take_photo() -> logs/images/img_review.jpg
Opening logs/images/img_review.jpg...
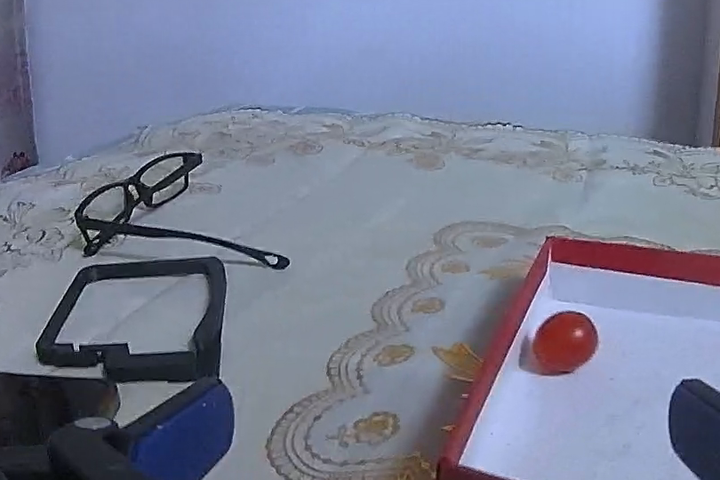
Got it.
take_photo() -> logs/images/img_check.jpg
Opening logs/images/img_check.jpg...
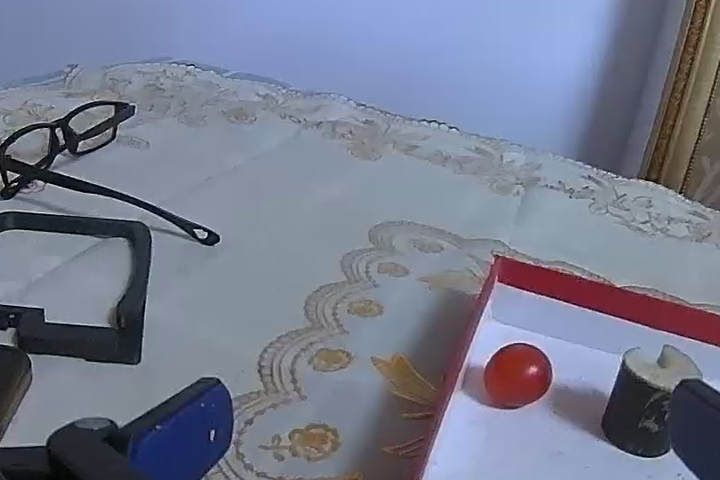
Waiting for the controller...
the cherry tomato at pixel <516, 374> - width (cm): 2.8
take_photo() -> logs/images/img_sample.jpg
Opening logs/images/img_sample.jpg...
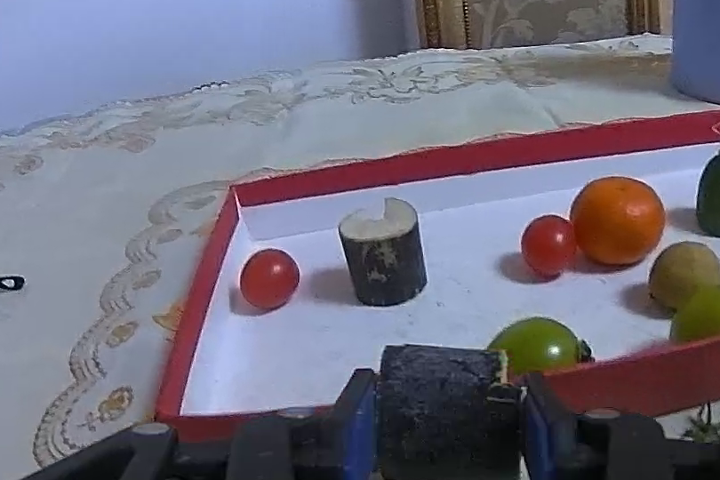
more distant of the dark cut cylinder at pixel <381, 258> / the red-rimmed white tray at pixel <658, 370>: dark cut cylinder
